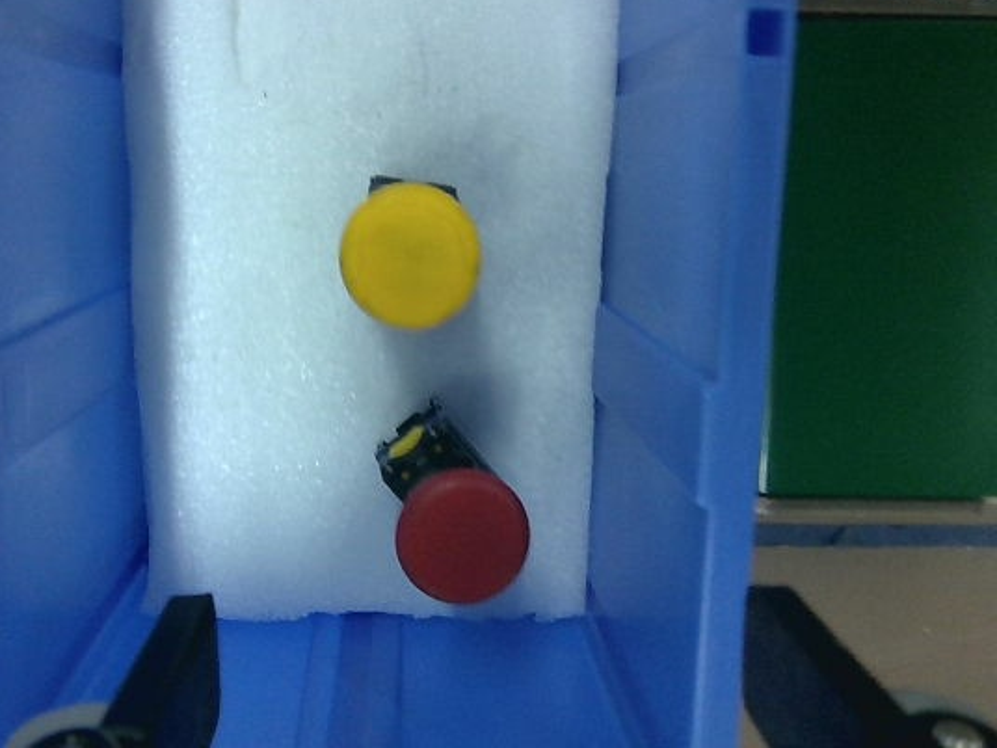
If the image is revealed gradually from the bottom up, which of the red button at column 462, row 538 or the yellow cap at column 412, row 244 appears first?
the red button
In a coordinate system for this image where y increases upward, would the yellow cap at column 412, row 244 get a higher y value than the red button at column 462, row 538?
yes
